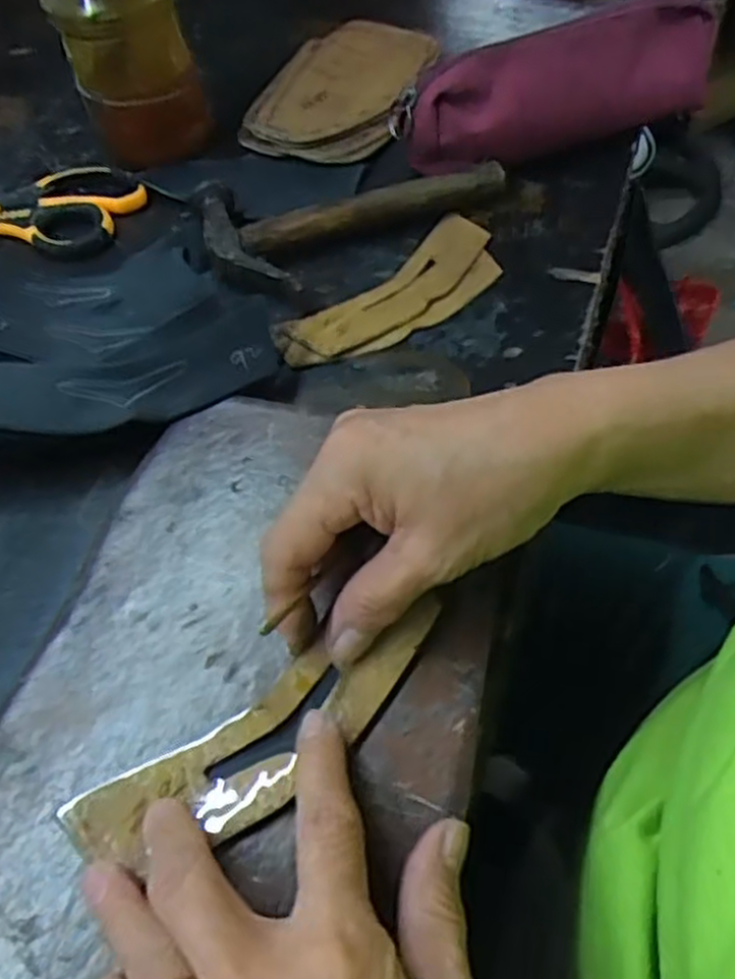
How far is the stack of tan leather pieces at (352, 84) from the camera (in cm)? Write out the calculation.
Endpoints: (240, 143), (437, 43)
True size ≈ 16.5 cm
Size in pixels = sqrt((437 - 240)^2 + (143 - 43)^2) = 221 px
Focal length ≈ 780 px
Depth = focal length * true size / size in pixels = 780 * 16.5 / 221 = 58.2 cm
